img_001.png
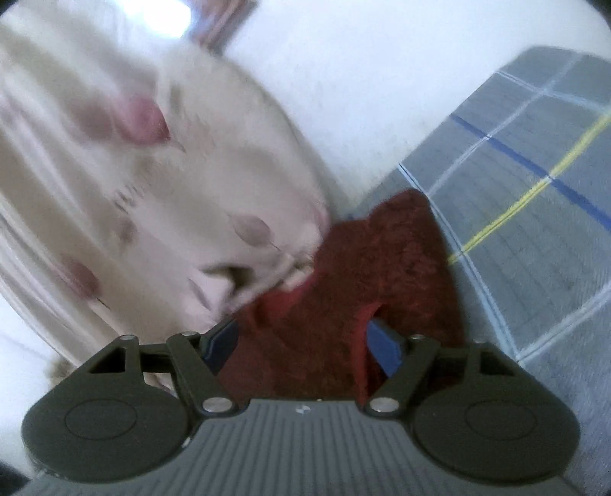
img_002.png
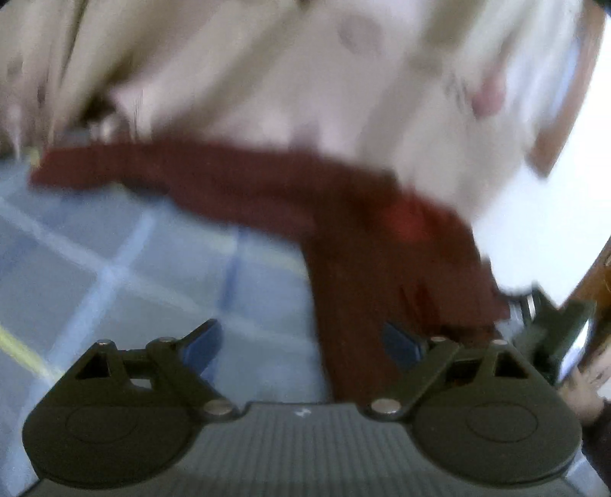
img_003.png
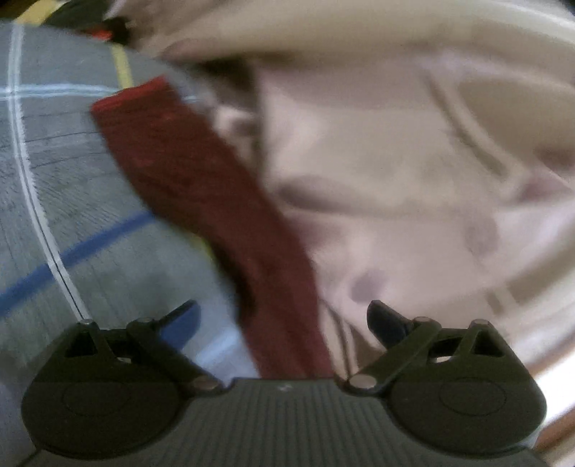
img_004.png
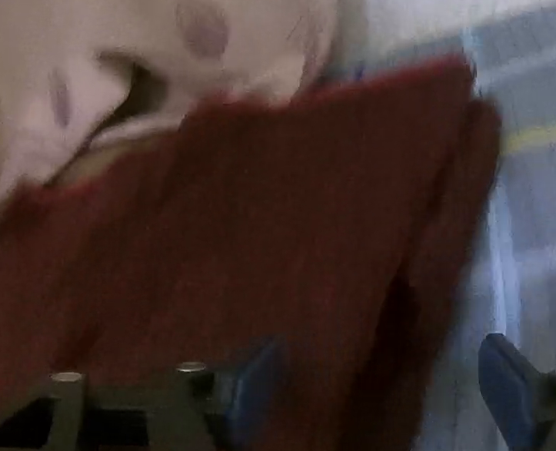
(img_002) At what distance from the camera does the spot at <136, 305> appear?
7.7 inches.

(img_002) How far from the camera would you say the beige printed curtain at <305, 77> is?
16.7 inches.

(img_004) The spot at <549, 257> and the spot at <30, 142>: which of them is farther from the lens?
The spot at <30, 142>.

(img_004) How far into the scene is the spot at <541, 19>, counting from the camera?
16.7 inches.

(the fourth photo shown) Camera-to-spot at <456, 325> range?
8.5 inches.

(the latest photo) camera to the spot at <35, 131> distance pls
27.1 inches.

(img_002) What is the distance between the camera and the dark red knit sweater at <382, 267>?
14.1 inches.

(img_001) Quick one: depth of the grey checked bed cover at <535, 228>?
5.9 inches.

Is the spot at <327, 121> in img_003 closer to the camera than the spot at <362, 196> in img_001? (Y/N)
Y.

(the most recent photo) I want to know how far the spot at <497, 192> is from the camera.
11.1 inches.

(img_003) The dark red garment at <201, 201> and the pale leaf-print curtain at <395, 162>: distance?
7.7 inches.

